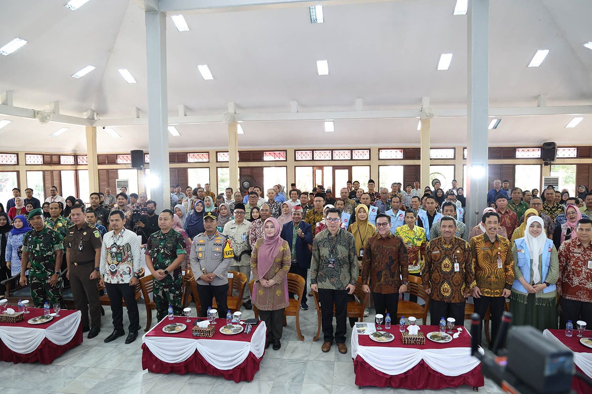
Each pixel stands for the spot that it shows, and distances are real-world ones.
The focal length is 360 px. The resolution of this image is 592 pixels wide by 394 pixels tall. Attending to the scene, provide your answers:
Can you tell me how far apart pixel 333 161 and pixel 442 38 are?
6.95m

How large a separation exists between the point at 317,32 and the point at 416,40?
92.5 inches

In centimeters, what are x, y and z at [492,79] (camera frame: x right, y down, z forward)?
(532, -317, 984)

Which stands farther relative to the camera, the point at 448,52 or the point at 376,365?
the point at 448,52

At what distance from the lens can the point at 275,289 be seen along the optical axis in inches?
166

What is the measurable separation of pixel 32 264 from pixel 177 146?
11.3 metres

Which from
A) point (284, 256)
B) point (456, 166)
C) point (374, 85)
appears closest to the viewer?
point (284, 256)

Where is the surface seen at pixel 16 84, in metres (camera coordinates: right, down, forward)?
(-6.93, -2.80, 9.02)

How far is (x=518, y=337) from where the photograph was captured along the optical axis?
1.18 meters

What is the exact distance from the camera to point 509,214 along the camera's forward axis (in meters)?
5.88

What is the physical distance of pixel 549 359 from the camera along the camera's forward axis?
106cm

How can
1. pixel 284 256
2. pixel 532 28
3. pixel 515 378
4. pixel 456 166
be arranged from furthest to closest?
pixel 456 166, pixel 532 28, pixel 284 256, pixel 515 378

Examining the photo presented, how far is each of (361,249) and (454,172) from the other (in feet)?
34.7

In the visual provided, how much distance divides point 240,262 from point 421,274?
101 inches

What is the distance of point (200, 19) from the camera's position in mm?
8180

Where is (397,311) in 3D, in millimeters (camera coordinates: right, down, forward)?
(1213, 1368, 4344)

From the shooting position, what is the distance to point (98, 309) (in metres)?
4.75

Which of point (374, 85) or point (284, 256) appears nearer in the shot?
point (284, 256)

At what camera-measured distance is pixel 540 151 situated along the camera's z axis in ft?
45.2

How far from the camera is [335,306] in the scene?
425 centimetres

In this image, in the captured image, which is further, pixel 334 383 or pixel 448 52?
pixel 448 52

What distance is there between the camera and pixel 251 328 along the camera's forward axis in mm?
3770

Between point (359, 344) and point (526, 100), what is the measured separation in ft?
34.8
